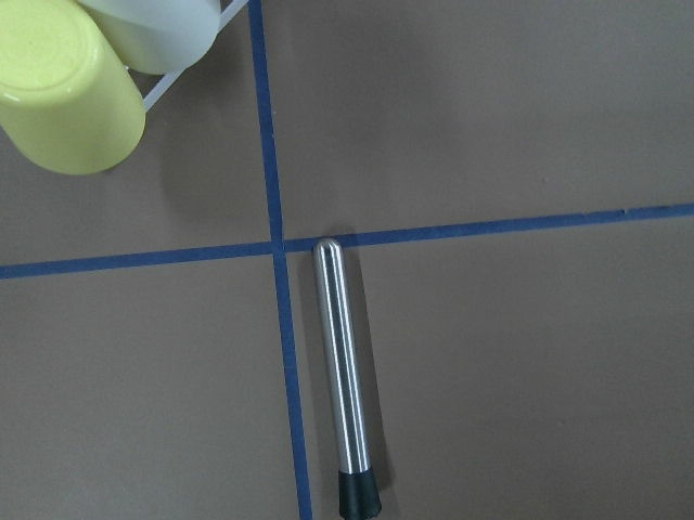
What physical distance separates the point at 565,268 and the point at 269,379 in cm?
24.3

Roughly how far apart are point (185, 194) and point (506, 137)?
0.246m

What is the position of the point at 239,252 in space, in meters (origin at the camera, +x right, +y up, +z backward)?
(-0.082, 0.008, -0.382)

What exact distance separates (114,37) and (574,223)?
33.1 cm

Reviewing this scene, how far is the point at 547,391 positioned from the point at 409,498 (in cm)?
13.6

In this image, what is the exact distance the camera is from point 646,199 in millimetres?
388

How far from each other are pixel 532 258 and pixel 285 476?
0.254 m

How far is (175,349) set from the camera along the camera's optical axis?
1.259ft

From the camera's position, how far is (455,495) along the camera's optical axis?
395 mm

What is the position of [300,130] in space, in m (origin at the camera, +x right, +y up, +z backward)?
(-0.035, 0.100, -0.379)

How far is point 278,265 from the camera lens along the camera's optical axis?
1.257ft

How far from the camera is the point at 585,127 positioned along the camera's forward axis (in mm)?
384

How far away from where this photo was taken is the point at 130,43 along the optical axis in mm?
257

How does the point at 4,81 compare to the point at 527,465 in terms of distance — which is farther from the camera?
the point at 527,465

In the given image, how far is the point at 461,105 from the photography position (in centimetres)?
38.1

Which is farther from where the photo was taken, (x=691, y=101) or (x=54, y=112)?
(x=691, y=101)

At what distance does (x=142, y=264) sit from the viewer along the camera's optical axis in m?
0.380

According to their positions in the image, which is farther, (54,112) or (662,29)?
(662,29)

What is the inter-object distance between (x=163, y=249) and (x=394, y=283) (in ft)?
0.579

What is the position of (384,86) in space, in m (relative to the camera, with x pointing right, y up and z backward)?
(0.028, 0.133, -0.379)

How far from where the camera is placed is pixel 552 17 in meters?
0.380
